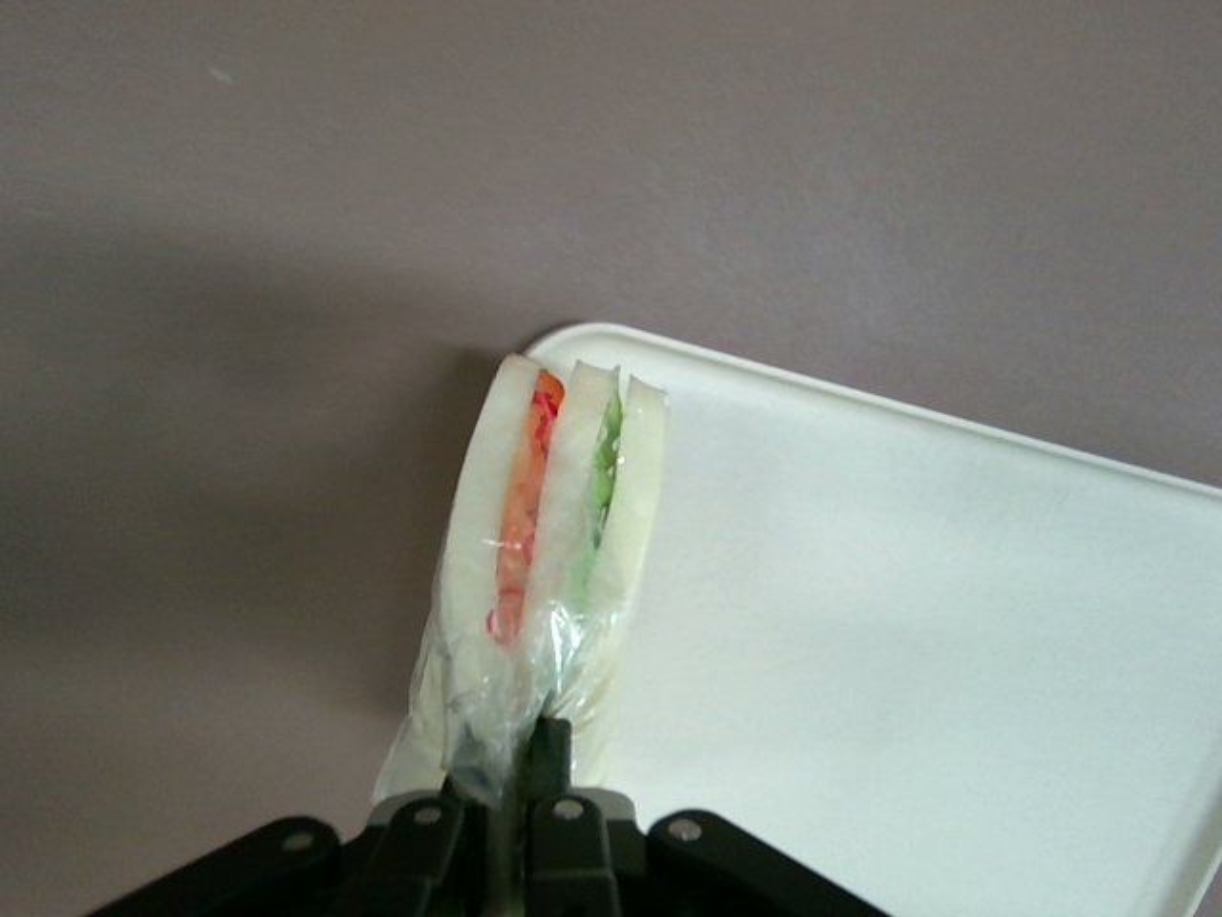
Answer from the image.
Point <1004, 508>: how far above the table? Around 0.0 cm
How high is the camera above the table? Around 28.3 cm
